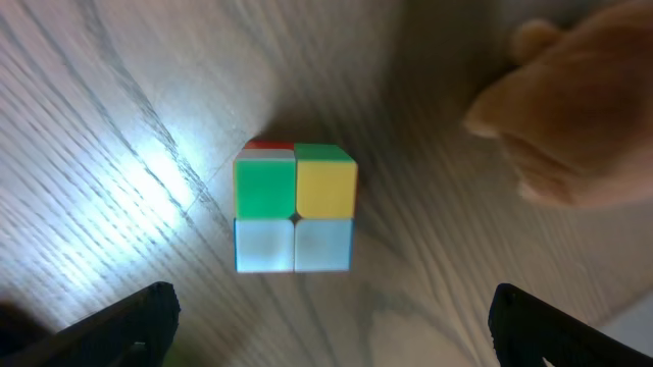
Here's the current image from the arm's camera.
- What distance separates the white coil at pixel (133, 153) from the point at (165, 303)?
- No white coil in view, so I can't say.
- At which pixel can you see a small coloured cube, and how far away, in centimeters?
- (296, 208), 13.7 centimeters
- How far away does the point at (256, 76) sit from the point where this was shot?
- Close to 17.1 centimeters.
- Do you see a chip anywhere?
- nope
